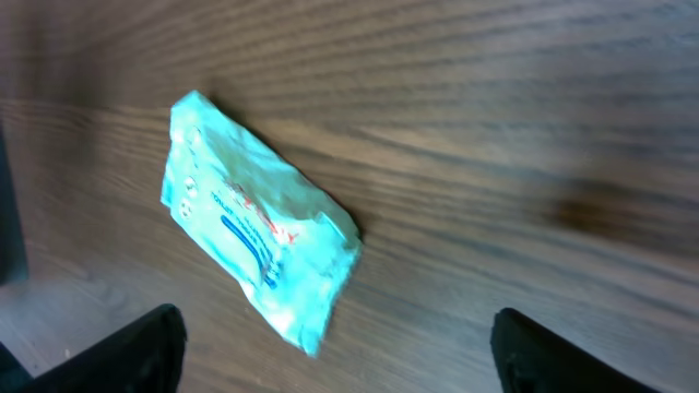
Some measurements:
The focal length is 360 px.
Straight-line range from the fingertips to the teal wipes pack: 72 millimetres.
